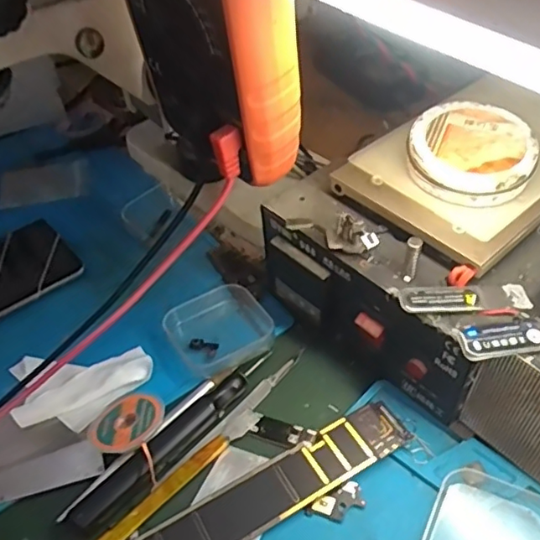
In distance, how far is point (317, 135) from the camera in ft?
1.819

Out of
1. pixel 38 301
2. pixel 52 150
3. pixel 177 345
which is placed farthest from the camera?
pixel 52 150

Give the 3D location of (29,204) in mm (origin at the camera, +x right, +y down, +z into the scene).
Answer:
(-199, -53, 512)

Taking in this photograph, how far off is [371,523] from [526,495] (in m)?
0.089

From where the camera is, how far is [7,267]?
0.448 m

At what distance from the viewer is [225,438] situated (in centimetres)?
34.4

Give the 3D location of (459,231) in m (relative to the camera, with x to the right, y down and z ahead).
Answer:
(0.105, -0.021, 0.311)

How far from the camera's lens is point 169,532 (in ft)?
1.014

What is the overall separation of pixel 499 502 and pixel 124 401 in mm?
231

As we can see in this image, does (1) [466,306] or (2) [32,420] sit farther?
(2) [32,420]

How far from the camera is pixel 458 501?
0.299 metres

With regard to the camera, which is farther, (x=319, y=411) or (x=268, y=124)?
(x=319, y=411)

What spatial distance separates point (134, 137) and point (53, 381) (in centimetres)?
26.8

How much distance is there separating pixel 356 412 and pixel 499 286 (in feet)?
0.380

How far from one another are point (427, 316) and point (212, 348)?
161 millimetres

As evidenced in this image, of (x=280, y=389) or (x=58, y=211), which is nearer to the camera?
(x=280, y=389)

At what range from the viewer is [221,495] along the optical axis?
320 millimetres

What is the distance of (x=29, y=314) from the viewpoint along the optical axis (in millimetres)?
438

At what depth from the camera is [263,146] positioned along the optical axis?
27.7 centimetres

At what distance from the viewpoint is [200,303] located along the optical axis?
413 mm

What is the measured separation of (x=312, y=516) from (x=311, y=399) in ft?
0.261

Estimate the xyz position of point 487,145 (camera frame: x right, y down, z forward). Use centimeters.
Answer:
(12.6, -7.2, 32.6)

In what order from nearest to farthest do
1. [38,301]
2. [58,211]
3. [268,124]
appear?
[268,124] → [38,301] → [58,211]
